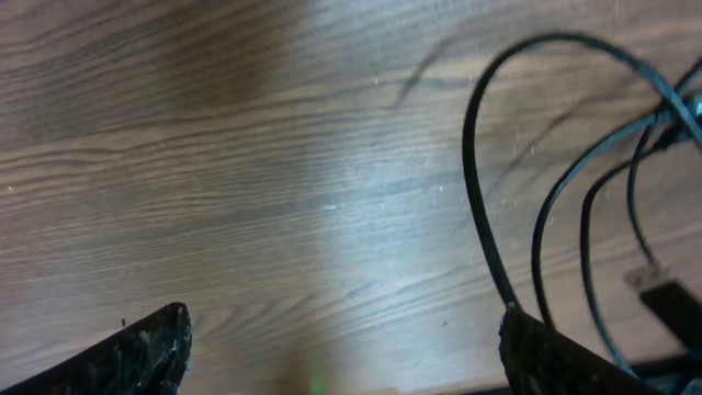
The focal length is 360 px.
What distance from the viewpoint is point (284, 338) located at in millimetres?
320

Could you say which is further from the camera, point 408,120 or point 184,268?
point 184,268

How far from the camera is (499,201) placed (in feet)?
0.847

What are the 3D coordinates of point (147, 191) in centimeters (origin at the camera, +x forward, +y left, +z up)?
(22.8, 13.2, 0.4)

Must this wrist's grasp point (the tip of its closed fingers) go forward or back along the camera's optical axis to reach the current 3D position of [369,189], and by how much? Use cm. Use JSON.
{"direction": "forward", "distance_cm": 14.7}

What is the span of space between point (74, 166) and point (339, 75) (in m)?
0.170

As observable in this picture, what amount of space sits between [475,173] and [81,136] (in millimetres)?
245

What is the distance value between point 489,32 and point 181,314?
199 millimetres

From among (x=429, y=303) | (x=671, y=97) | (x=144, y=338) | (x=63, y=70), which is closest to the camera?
(x=144, y=338)

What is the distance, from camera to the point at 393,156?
9.08 inches

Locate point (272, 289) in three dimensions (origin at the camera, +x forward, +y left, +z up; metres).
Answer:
(0.285, 0.064, -0.073)

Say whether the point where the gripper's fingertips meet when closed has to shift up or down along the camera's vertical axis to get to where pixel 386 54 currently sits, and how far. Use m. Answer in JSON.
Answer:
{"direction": "up", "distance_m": 0.113}

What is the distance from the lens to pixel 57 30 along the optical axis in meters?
0.176

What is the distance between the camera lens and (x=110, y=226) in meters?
0.240

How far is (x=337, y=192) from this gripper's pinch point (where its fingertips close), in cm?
15.1

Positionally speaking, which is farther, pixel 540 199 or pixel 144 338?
pixel 540 199

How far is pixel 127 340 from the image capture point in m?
0.070

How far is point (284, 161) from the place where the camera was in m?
0.226

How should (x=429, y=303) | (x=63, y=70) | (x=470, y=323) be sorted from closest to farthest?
(x=63, y=70) < (x=429, y=303) < (x=470, y=323)

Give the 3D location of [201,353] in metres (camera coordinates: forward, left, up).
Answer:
(0.323, 0.138, -0.142)

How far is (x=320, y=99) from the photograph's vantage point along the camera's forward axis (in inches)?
8.13

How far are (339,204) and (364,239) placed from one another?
37 mm

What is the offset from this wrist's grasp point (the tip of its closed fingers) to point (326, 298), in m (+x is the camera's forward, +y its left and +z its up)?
(0.202, 0.021, -0.050)

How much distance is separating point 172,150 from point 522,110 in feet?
0.711

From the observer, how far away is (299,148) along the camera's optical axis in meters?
0.222

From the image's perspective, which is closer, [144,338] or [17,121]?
[144,338]

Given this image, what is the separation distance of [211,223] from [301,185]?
0.227 feet
